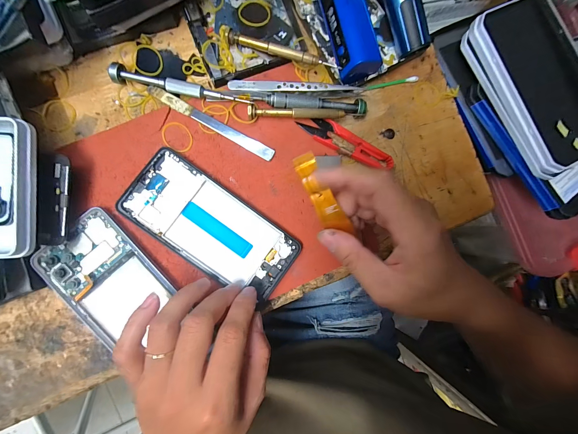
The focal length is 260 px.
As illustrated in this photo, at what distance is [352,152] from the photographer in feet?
0.817

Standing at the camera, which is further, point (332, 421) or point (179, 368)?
point (332, 421)

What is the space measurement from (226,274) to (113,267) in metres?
0.096

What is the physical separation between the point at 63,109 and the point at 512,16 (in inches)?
17.60

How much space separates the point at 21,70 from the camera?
0.218 m

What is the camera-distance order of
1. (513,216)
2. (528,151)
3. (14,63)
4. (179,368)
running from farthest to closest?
(513,216) → (528,151) → (14,63) → (179,368)

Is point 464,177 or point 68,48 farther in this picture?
point 464,177

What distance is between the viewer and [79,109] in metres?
0.235

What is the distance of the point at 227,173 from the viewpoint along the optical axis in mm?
244

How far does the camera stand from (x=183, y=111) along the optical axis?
0.779 ft

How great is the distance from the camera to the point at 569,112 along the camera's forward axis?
261 mm

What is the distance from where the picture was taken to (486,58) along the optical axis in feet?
0.834

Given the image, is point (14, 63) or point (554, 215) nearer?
point (14, 63)

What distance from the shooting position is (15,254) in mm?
181

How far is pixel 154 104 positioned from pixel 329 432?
35.8cm

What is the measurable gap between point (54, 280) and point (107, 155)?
0.116 m

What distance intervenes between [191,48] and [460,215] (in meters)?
0.320

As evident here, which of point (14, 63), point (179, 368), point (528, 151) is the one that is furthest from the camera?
point (528, 151)

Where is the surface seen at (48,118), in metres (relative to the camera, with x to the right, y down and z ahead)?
(-0.216, -0.089, 0.231)

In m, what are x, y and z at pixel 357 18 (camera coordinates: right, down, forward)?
(0.060, -0.174, 0.225)

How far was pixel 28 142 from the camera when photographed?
18.8 cm

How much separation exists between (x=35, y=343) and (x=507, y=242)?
51.4 centimetres

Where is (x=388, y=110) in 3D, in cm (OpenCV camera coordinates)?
(10.4, -11.1, 26.7)
